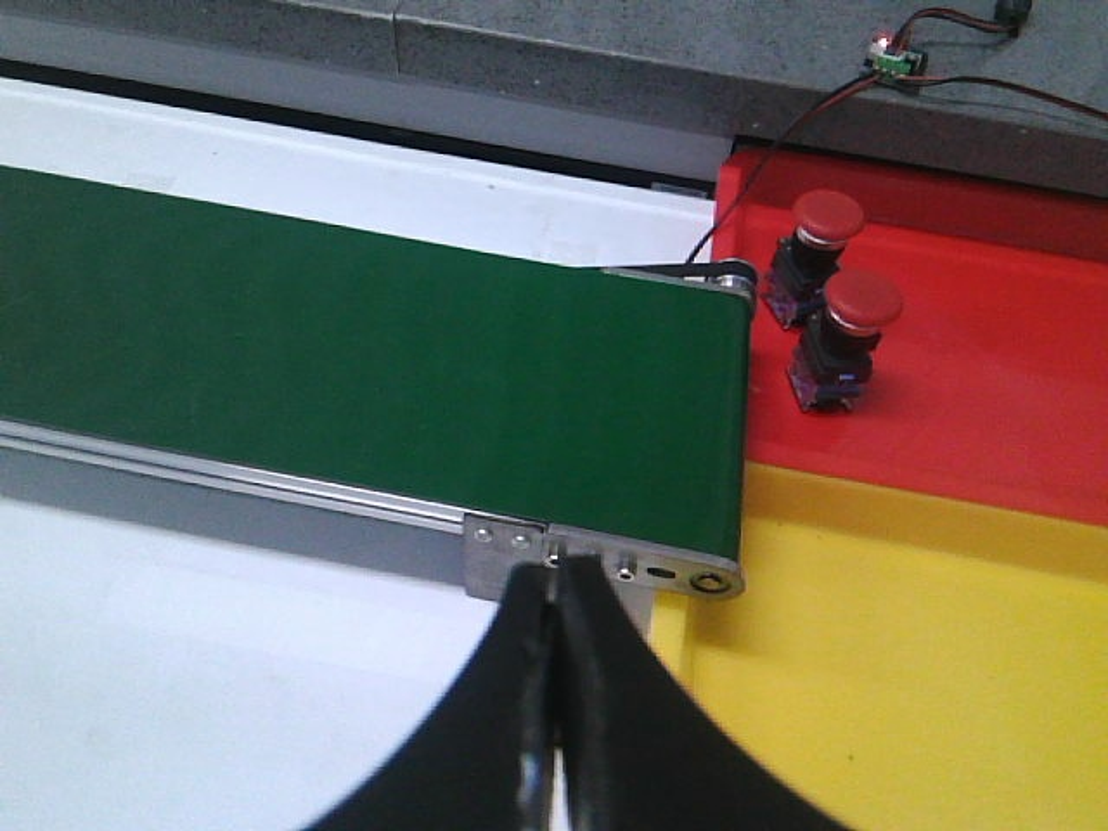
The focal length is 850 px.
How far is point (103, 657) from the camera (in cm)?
36.5
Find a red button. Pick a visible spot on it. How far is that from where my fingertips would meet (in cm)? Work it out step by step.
Where the fingertips would meet: at (569, 629), depth ≈ 11.7 cm
Red button: at (828, 215), depth ≈ 45.8 cm
Forward = object depth − fingertip depth = 45.8 − 11.7 = 34.1 cm
Right of the fingertips ≈ 14.7 cm
Down from the fingertips ≈ -12.8 cm
Straight-line distance = √(forward² + right² + down²) = √(34.1² + 14.7² + (-12.8)²) = 39.3 cm
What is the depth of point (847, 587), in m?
0.405
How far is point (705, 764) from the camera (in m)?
0.068
